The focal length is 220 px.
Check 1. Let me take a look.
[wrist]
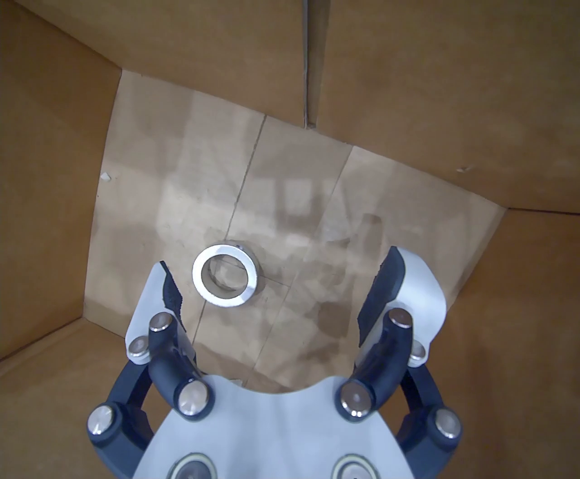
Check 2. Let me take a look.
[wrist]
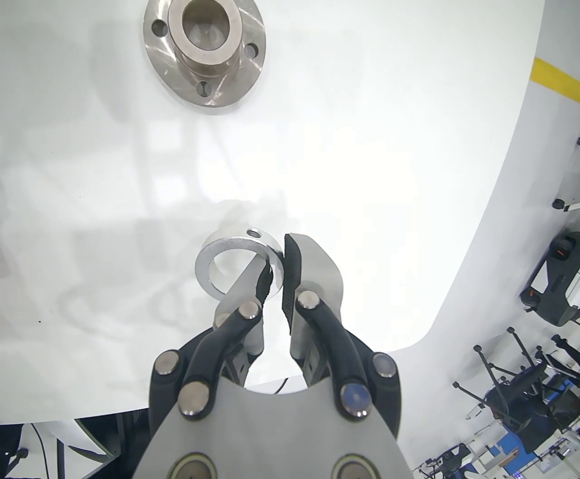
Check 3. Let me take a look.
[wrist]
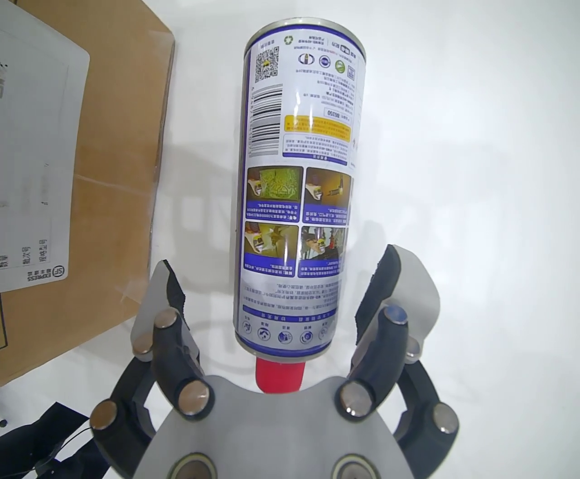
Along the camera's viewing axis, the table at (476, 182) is 13.8 cm out.
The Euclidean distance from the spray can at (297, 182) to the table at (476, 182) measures 12.7 cm.
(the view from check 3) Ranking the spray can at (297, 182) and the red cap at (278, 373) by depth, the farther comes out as the red cap.
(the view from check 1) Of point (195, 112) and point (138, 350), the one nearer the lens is point (138, 350).
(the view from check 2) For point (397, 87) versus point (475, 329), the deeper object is point (475, 329).
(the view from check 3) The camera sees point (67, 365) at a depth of 25.2 cm.
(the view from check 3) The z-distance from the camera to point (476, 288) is 14.6 cm.
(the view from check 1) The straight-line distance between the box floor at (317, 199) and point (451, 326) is 14.2 cm.
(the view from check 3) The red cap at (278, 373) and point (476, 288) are 14.5 cm apart.
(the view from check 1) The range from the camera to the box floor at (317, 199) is 15.8 cm.
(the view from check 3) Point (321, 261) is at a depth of 10.9 cm.
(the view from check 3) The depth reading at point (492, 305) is 14.5 cm.
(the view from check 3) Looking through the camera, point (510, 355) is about 14.5 cm away.
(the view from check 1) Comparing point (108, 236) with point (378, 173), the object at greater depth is point (108, 236).
